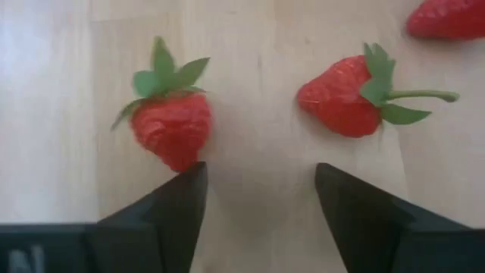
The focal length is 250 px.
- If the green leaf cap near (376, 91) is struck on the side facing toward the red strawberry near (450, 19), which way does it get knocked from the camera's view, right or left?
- Left.
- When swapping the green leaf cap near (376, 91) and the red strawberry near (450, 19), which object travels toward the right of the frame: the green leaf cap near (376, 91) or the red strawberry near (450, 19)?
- The green leaf cap.
